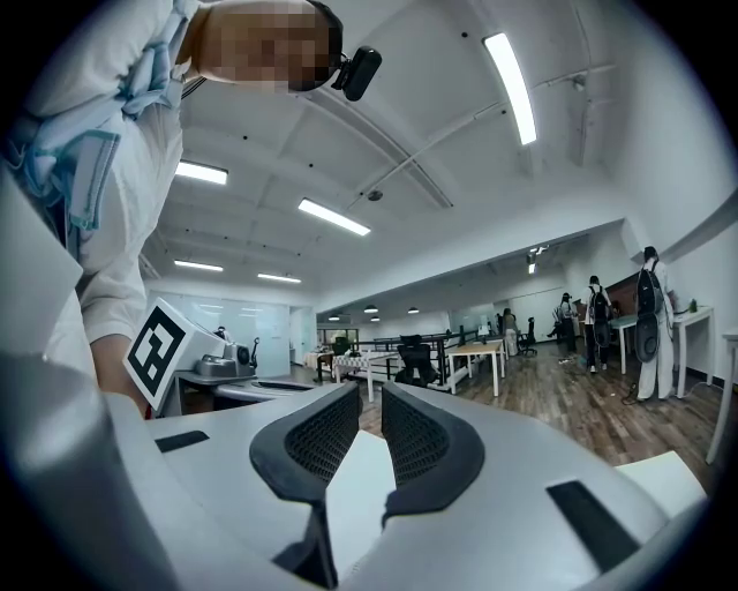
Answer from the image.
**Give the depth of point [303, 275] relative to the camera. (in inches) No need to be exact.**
226 inches

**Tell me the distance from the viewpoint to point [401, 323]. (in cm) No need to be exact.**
496 centimetres

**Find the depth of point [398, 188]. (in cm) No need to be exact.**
274 centimetres

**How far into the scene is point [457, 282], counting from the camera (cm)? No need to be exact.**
485 centimetres

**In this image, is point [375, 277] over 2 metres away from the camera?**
yes

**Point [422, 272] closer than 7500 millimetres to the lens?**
yes

